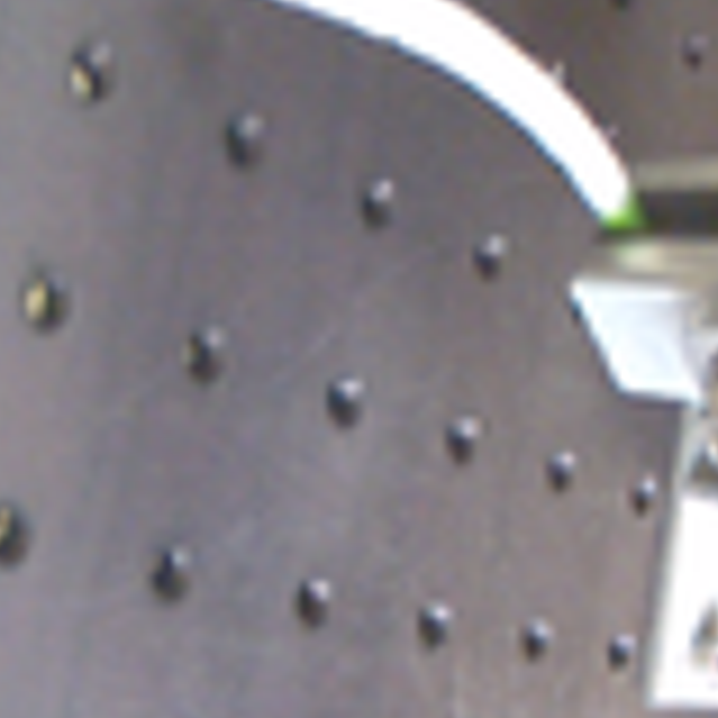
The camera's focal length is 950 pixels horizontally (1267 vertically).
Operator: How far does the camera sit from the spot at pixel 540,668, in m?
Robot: 0.170
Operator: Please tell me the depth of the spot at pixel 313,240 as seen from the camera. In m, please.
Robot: 0.141
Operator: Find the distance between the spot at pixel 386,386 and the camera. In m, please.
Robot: 0.149
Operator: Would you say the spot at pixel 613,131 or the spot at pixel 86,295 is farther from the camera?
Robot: spot at pixel 613,131
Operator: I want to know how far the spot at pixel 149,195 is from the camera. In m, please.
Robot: 0.127
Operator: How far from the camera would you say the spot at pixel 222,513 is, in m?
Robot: 0.134
